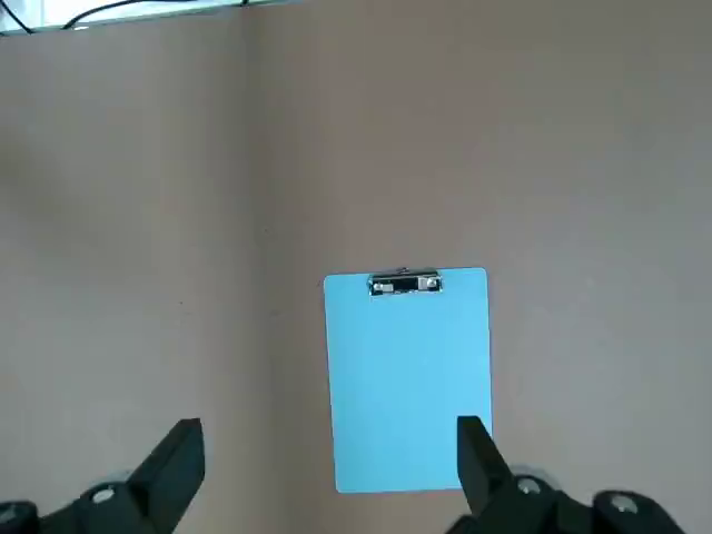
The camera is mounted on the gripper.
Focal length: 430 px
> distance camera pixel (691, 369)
23.2 in
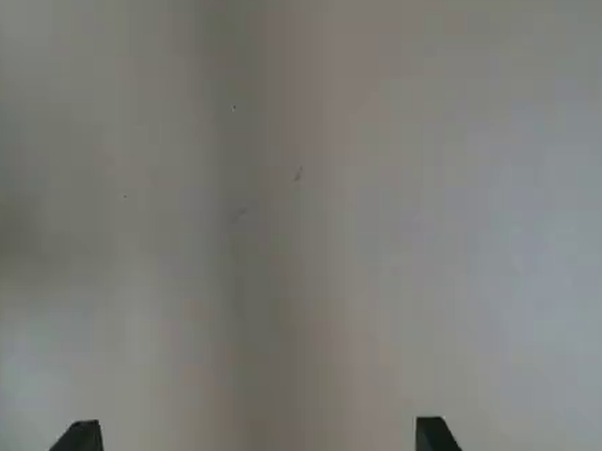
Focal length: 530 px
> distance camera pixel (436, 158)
22.8 in
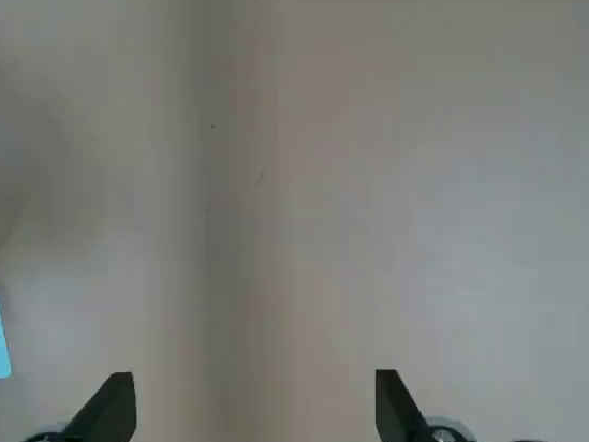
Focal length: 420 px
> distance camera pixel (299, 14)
22.3 in
